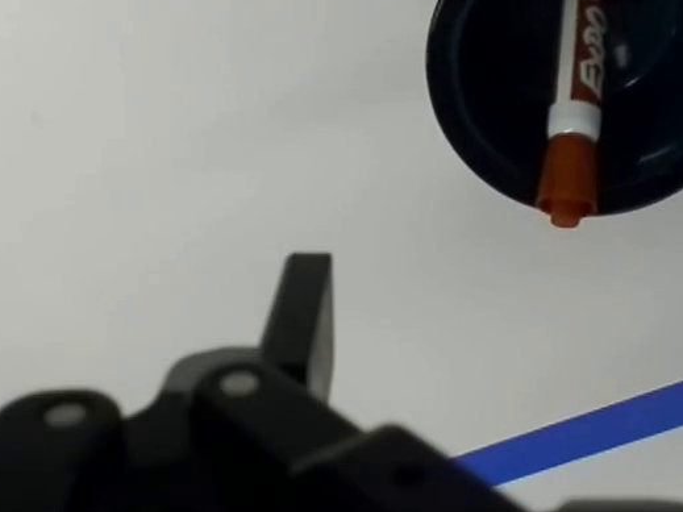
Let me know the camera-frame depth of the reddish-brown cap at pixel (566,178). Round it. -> Maybe 30 centimetres.
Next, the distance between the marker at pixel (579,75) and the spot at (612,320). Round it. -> The distance is about 16 centimetres.
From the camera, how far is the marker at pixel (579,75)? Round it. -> Close to 31 centimetres.
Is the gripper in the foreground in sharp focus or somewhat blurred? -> Somewhat blurred
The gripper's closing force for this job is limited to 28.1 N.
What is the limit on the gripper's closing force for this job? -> 28.1 N
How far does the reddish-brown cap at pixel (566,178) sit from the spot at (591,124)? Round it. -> Around 2 centimetres, point to point.
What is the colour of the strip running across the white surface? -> Blue
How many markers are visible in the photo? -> One
